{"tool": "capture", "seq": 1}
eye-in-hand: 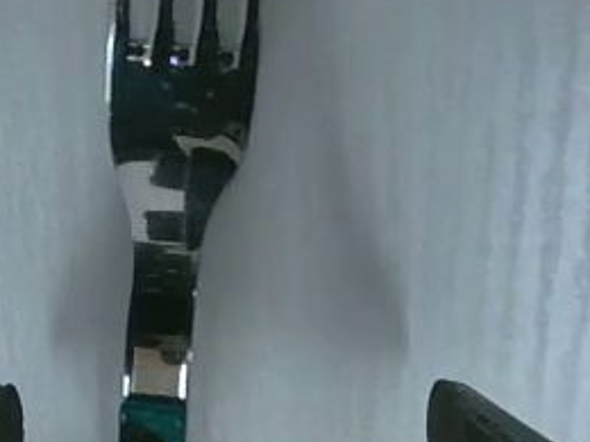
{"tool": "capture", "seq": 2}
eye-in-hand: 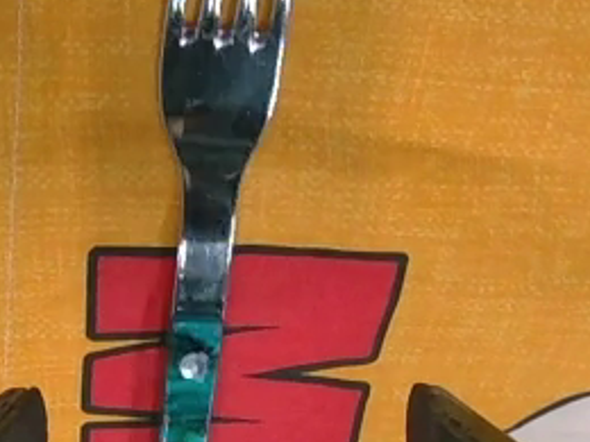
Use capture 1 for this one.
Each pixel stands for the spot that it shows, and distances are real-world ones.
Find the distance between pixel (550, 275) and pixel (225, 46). 6.7 centimetres.
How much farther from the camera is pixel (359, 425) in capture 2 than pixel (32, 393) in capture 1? 7.6 centimetres.
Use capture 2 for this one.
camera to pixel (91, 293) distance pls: 19.2 centimetres.
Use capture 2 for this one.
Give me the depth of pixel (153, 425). 21.6 centimetres.
